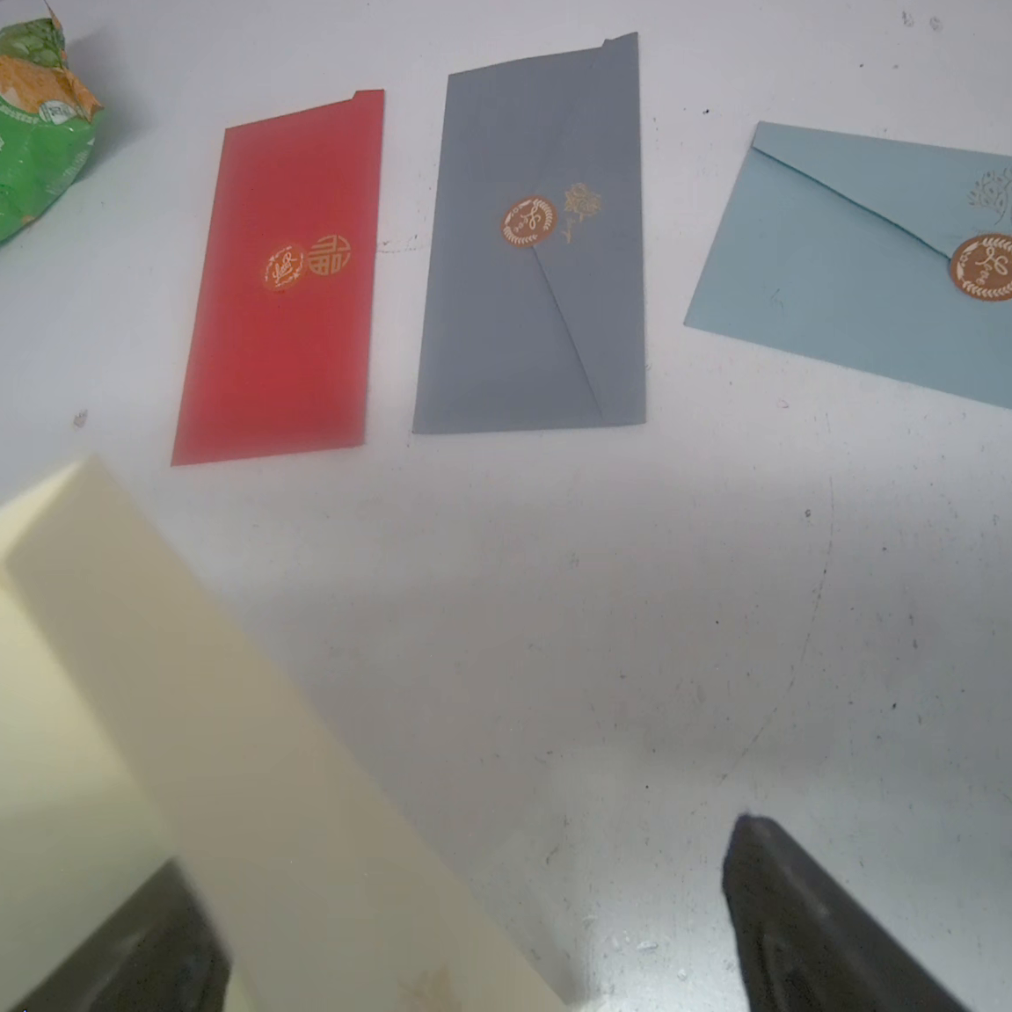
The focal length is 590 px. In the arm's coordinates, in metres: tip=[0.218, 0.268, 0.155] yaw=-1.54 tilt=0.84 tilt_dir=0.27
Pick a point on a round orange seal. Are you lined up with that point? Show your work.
Round orange seal: pixel (994, 266)
Spot straight below the gripper: (546, 780)
Offset right in the picture ≈ 0.191 m
Offset up in the picture ≈ 0.185 m
Picture right, in the arm's axes = (cos(yaw), sin(yaw)) = (cos(-1.54), sin(-1.54)) = (0.031, -1.000)
Picture up, in the arm's axes = (-sin(yaw), cos(yaw)) = (1.000, 0.031)
Move = offset right · picture right + offset up · picture up = 0.191 · (0.031, -1.000) + 0.185 · (1.000, 0.031) = (0.191, -0.185) m
Target = tip + move = (0.218, 0.268) + (0.191, -0.185) = (0.409, 0.083) m
Length of the move = √(0.191² + (-0.185)²) = 0.266 m
Lined up (within 0.02 m)? 0.266 ≥ 0.02, so no
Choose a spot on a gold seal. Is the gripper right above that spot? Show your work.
Gold seal: pixel (285, 266)
Spot straight below the gripper: (546, 780)
Offset right in the picture ≈ -0.138 m
Offset up in the picture ≈ 0.252 m
Picture right, in the arm's axes = (cos(yaw), sin(yaw)) = (cos(-1.54), sin(-1.54)) = (0.031, -1.000)
Picture up, in the arm's axes = (-sin(yaw), cos(yaw)) = (1.000, 0.031)
Move = offset right · picture right + offset up · picture up = -0.138 · (0.031, -1.000) + 0.252 · (1.000, 0.031) = (0.248, 0.146) m
Target = tip + move = (0.218, 0.268) + (0.248, 0.146) = (0.466, 0.414) m
Length of the move = √(0.248² + 0.146²) = 0.288 m
Lined up (within 0.02 m)? 0.288 ≥ 0.02, so no
